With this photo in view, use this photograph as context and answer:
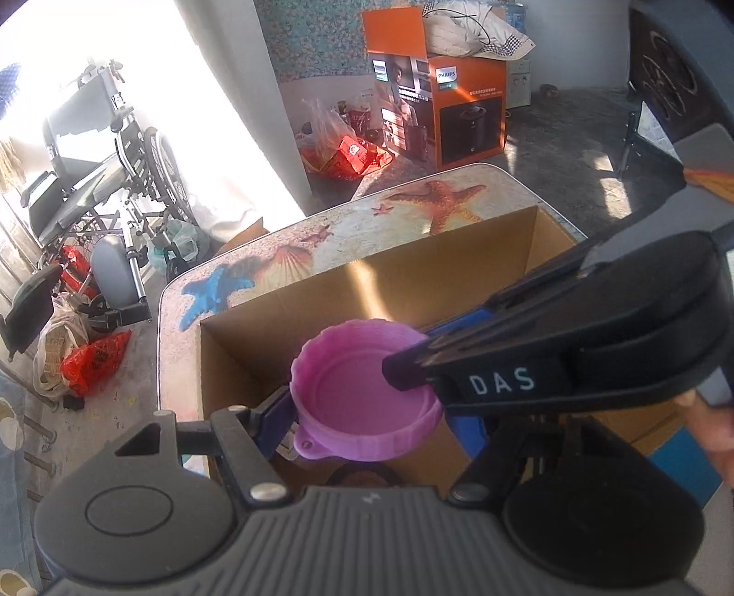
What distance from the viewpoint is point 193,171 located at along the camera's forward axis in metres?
1.072

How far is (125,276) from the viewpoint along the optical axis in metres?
0.799

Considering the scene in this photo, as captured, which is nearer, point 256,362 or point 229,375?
point 229,375

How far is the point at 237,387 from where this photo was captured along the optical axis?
280 millimetres

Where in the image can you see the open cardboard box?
(413, 271)

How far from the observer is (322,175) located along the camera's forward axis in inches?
55.18

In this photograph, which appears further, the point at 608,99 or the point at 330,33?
the point at 608,99

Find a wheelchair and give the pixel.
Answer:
(92, 174)

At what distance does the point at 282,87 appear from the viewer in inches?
59.03

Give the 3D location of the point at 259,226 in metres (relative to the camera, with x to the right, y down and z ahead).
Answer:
(-0.413, -0.325, 1.208)

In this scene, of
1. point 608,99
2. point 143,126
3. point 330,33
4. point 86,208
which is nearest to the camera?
point 86,208

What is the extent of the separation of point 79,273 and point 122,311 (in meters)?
0.826

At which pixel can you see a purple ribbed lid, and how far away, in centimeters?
(363,394), 15.1 centimeters

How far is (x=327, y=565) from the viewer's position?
42 mm

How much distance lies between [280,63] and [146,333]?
1461 mm

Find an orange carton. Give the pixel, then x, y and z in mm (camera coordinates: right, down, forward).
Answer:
[459, 92], at (360, -893, 1142)

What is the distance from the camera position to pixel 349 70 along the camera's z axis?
1558 millimetres

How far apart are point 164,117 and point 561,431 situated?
51.50 inches

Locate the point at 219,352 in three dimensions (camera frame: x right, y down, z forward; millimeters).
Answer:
(-128, 34, 270)

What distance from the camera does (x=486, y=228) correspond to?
0.282 meters

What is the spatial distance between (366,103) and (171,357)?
184.5 centimetres
